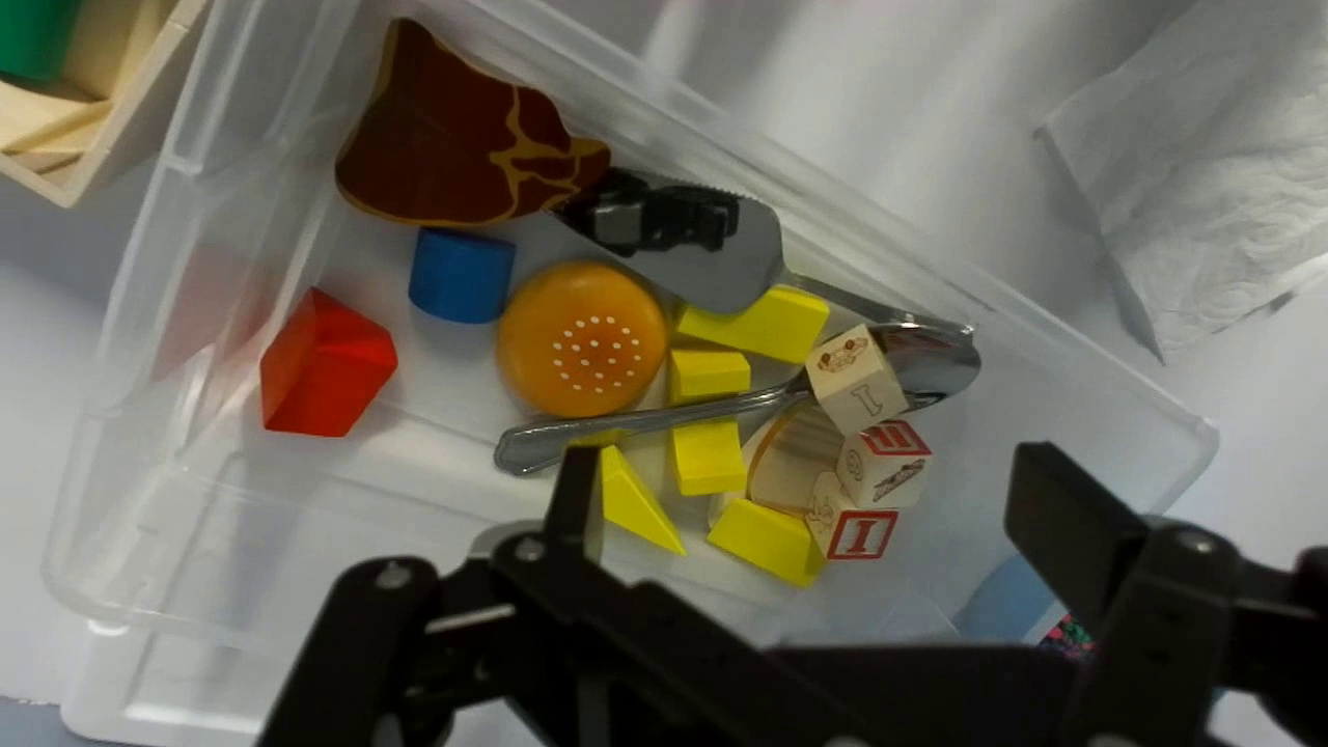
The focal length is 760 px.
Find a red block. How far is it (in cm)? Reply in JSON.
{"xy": [327, 364], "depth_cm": 27.2}
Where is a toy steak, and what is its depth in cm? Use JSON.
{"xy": [446, 136], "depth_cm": 26.0}
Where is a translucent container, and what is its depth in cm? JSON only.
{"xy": [136, 458], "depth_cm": 31.1}
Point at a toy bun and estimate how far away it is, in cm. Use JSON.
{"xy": [581, 342], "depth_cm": 30.6}
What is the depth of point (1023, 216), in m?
0.34
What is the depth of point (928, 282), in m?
0.35
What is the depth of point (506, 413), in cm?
33.5
